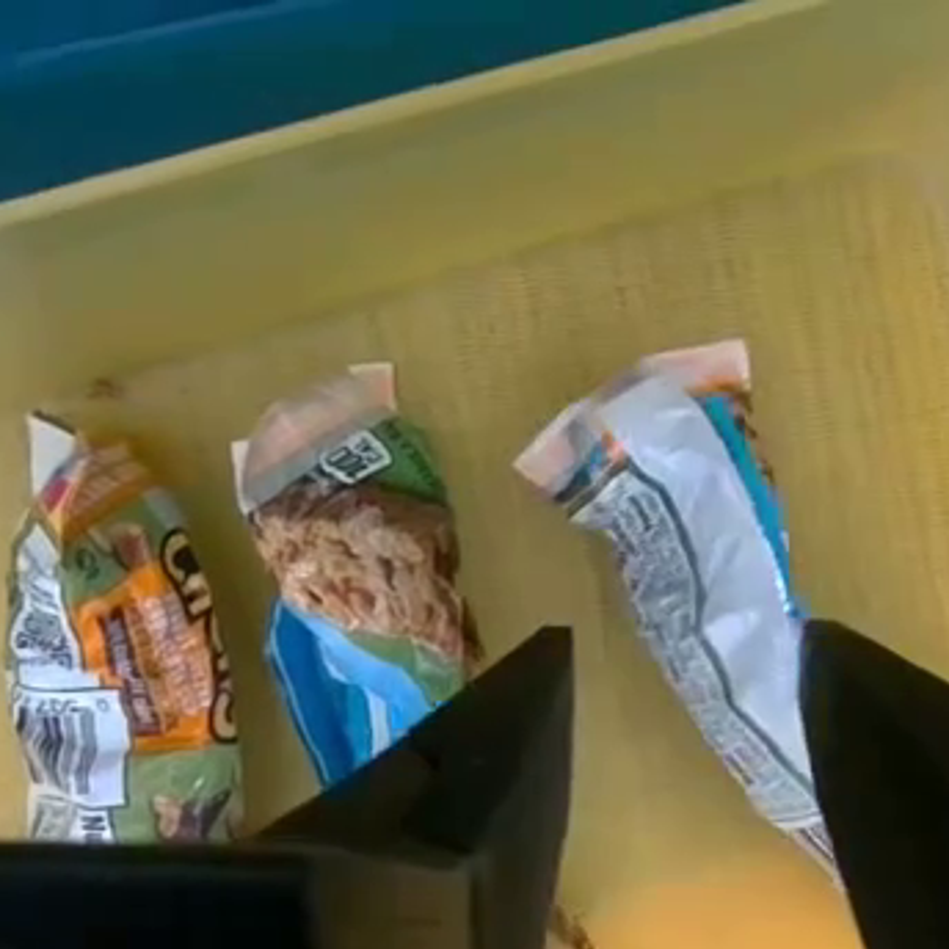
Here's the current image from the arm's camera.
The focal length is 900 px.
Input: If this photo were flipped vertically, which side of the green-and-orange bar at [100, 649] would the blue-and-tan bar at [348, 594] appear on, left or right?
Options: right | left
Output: right
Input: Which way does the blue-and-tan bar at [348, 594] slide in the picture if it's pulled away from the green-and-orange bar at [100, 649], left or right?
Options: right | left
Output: right
